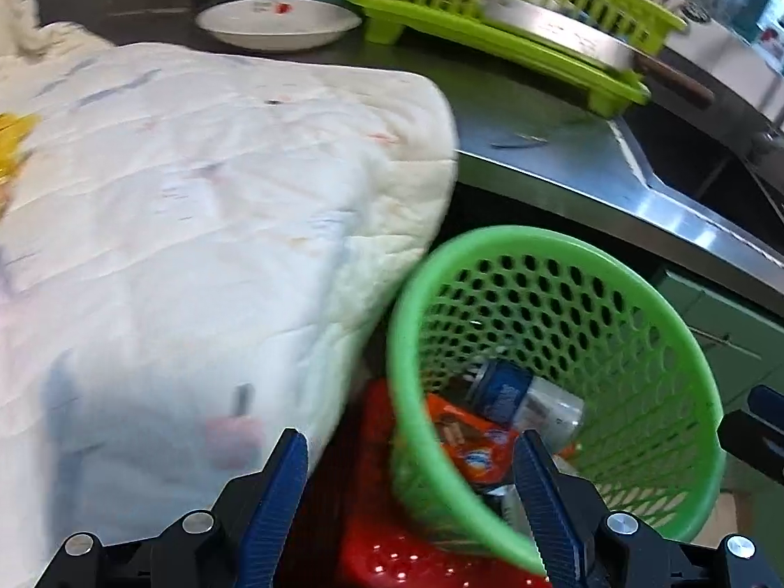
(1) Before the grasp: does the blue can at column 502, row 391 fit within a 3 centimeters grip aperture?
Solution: nope
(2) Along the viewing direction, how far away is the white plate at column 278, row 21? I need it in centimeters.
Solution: approximately 42.4 centimeters
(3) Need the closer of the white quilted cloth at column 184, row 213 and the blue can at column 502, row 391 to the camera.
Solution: the white quilted cloth
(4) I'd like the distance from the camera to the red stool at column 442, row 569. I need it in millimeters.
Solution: approximately 407 millimeters
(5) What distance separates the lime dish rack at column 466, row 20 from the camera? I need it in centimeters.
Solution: approximately 39.8 centimeters
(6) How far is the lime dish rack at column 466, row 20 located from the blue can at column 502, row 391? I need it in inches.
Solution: approximately 16.2 inches
